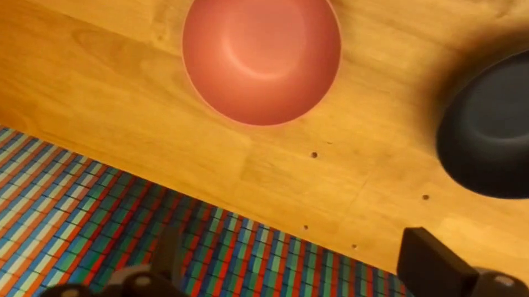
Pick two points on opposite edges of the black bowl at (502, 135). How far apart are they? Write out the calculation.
Actual size ≈ 15.2 cm
Edge pixels: (502, 60), (502, 198)
Apparent size = 198 − 60 = 138 px
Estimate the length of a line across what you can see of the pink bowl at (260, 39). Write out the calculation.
Actual size ≈ 18.3 cm
Edge pixels: (184, 60), (339, 60)
Apparent size = 339 − 184 = 155 px
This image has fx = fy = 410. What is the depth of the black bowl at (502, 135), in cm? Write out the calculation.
Depth = focal length × actual size / apparent size = 410 × 15.2 / 138 = 45.2 cm
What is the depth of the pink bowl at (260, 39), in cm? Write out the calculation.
Depth = focal length × actual size / apparent size = 410 × 18.3 / 155 = 48.4 cm
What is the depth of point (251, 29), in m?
0.491
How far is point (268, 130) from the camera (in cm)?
56.4
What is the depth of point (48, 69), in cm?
60.2
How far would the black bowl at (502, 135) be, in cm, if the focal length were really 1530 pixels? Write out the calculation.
Depth = focal length × actual size / apparent size = 1530 × 15.2 / 138 = 168.5 cm
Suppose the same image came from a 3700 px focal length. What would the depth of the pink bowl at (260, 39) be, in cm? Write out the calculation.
Depth = focal length × actual size / apparent size = 3700 × 18.3 / 155 = 436.8 cm
